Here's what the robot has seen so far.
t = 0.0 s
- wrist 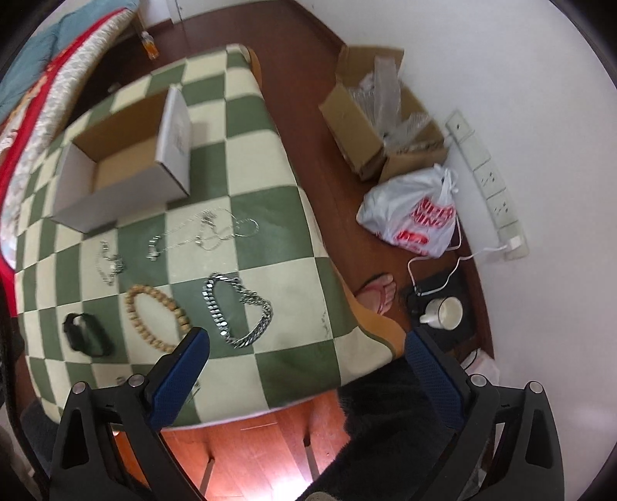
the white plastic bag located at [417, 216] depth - 53.2 centimeters
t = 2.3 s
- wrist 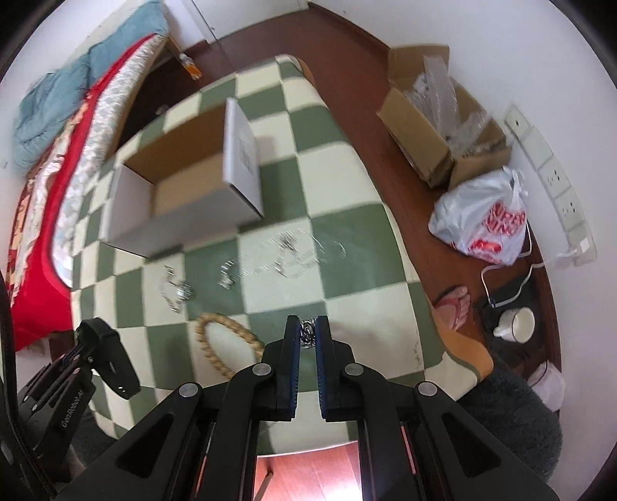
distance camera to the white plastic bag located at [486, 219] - 43.1 centimeters
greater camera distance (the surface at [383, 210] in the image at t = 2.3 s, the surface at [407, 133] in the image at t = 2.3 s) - The surface at [407, 133] in the image at t = 2.3 s
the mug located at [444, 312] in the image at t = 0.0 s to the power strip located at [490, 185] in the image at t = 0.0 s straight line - 36.9 centimeters
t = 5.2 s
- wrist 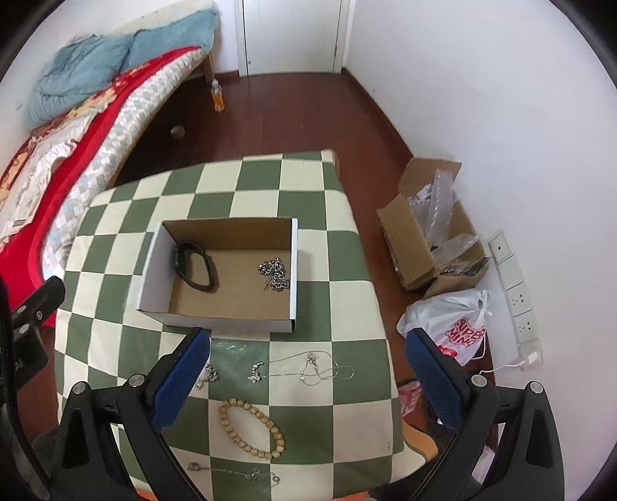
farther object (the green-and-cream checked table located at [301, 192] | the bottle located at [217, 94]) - The bottle
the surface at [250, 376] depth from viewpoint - 25.0 centimeters
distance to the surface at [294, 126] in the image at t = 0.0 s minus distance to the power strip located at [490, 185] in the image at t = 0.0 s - 28.4 centimeters
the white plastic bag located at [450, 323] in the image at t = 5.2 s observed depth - 55.8 centimeters
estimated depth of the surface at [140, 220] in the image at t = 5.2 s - 34.0 centimeters
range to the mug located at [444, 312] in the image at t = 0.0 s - 55.8 centimeters
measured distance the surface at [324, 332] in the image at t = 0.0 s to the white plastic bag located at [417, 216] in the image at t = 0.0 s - 44.5 centimeters
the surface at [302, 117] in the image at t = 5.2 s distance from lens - 123.1 centimeters
